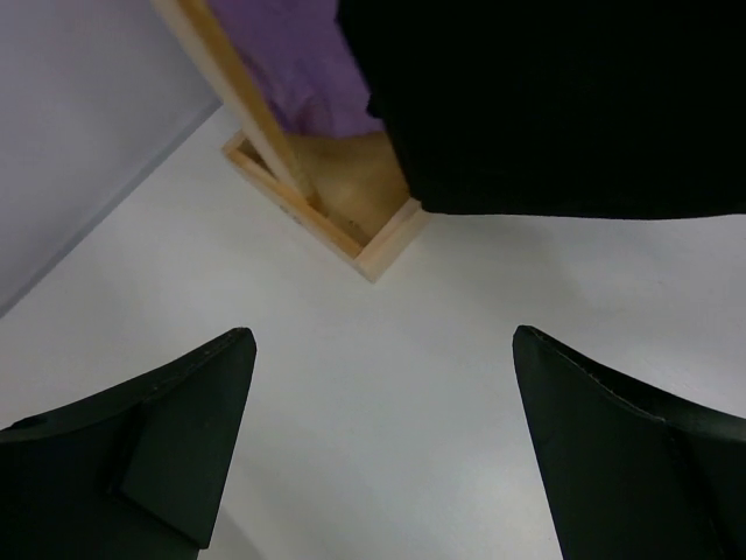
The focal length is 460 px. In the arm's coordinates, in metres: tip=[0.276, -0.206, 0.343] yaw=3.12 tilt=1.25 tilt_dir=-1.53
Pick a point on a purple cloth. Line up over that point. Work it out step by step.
Purple cloth: pixel (288, 41)
Spot straight below the gripper: (446, 418)
Offset right in the image ≈ -0.104 m
Offset up in the image ≈ 0.288 m
Image right, in the arm's axes = (cos(yaw), sin(yaw)) = (cos(3.12), sin(3.12)) = (-1.000, 0.022)
Image up, in the arm's axes = (-sin(yaw), cos(yaw)) = (-0.022, -1.000)
Move = offset right × image right + offset up × image up = -0.104 × (-1.000, 0.022) + 0.288 × (-0.022, -1.000) = (0.098, -0.290) m
Target = tip + move = (0.276, -0.206) + (0.098, -0.290) = (0.374, -0.496) m
Length of the move = √(0.098² + (-0.290)²) = 0.306 m
Already lined up (within 0.02 m)? 0.306 ≥ 0.02, so no
